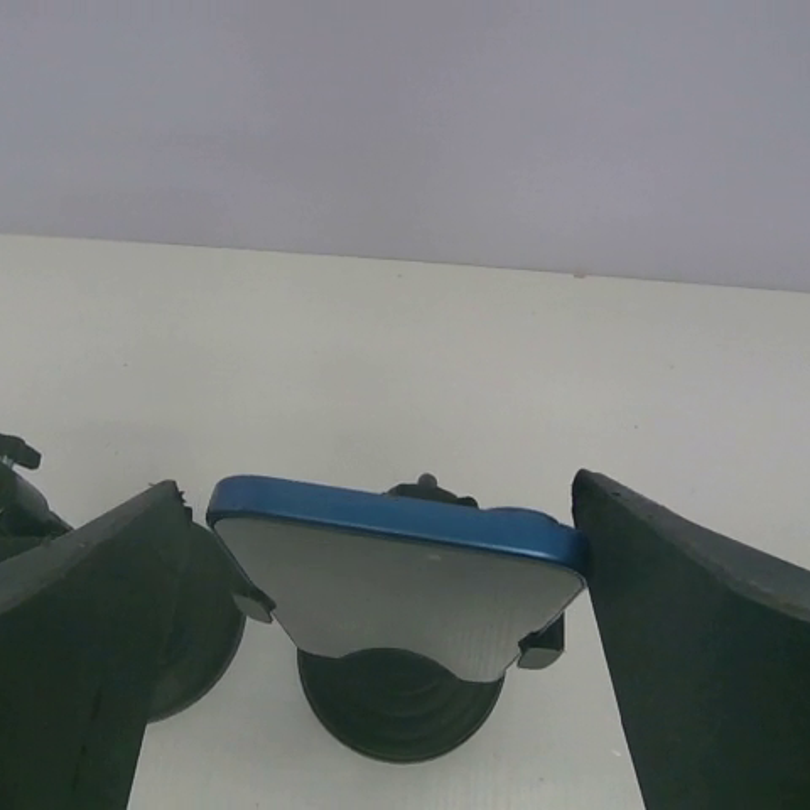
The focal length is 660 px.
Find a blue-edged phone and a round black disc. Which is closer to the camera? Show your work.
Blue-edged phone: at (449, 583), depth ≈ 12.9 cm
Round black disc: at (390, 704), depth ≈ 33.1 cm
Compare the depths: 12.9 < 33.1
Closer: blue-edged phone
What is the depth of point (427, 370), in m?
0.456
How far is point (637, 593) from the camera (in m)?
0.113
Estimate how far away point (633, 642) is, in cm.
11.5
